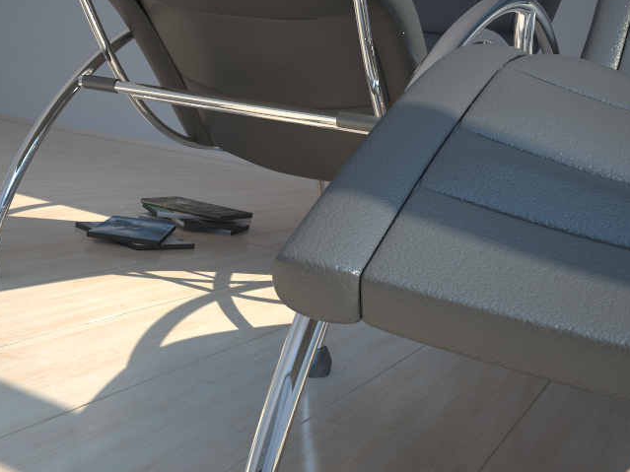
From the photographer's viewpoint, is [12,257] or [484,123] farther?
[12,257]

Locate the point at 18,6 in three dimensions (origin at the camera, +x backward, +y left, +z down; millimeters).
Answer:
(-5870, 2013, -1558)

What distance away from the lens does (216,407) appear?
1.25m

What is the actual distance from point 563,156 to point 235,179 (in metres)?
3.58

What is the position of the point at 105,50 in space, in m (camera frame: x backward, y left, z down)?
(-1.91, 0.46, -0.41)

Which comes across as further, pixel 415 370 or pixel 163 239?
pixel 163 239

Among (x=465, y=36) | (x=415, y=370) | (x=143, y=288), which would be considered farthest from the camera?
(x=143, y=288)

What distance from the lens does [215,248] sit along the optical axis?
2443mm

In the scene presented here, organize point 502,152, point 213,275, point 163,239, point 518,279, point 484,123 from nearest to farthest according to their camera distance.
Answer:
point 518,279
point 502,152
point 484,123
point 213,275
point 163,239

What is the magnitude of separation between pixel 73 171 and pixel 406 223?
3259 mm

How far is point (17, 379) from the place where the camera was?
124 cm

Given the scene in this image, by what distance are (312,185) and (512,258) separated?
12.9ft

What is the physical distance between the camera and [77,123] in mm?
5738

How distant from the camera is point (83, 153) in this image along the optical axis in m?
4.54

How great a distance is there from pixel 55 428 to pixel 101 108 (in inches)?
188

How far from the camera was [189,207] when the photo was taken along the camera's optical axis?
275 centimetres

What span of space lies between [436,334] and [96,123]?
17.6 feet

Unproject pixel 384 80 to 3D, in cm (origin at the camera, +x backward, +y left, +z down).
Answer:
(-182, -14, -33)

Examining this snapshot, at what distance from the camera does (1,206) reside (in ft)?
5.88

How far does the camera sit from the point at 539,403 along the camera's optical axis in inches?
58.6

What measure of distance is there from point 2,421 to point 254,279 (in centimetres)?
106

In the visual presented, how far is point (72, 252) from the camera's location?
6.99 ft

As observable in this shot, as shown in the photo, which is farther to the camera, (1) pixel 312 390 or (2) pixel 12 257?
(2) pixel 12 257
